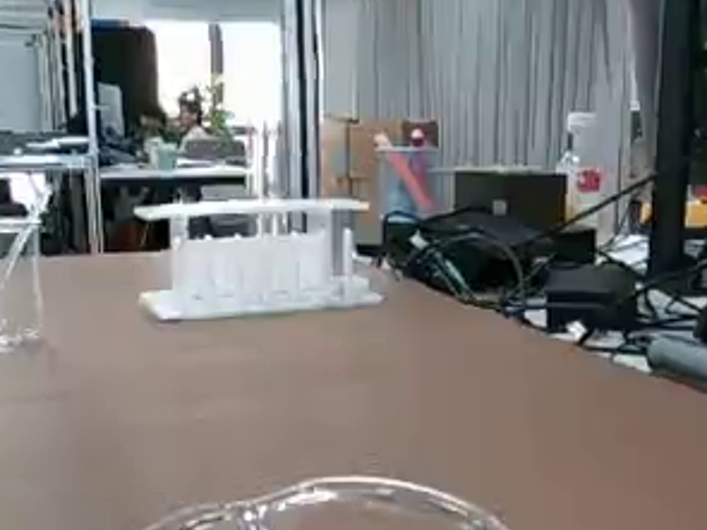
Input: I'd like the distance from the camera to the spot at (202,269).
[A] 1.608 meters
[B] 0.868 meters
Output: B
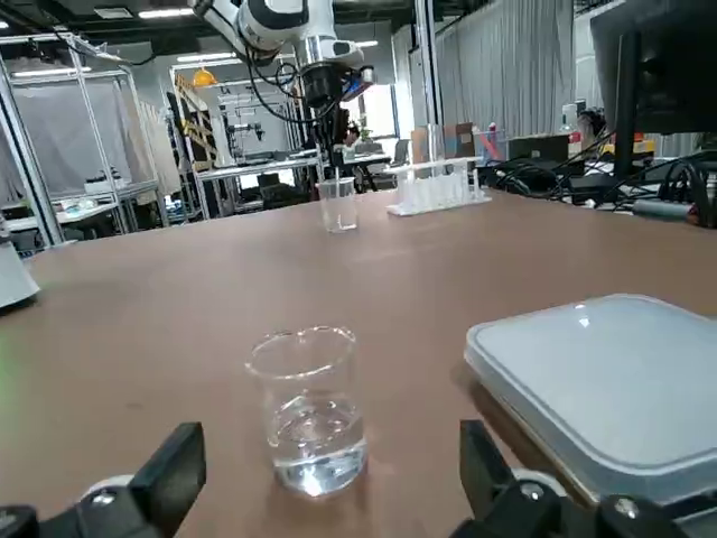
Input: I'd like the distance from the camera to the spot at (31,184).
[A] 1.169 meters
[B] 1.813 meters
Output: A
